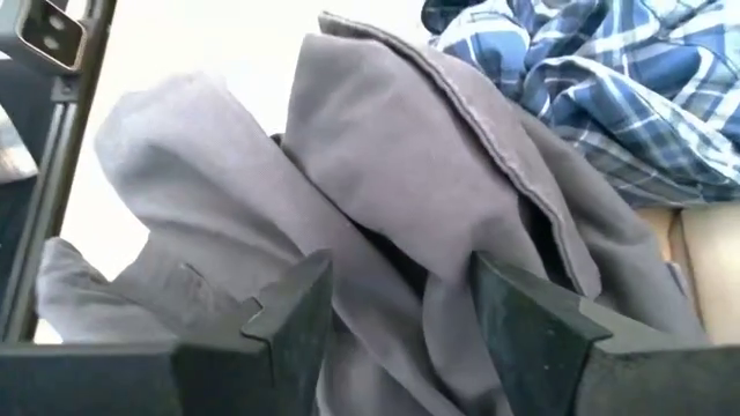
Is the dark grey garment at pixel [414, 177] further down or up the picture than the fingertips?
up
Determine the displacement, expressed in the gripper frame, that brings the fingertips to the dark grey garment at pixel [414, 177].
right 0.3cm, up 2.7cm and forward 0.7cm
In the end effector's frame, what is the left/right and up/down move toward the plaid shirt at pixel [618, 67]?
right 10.3cm and up 5.7cm
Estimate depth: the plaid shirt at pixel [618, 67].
16.6cm
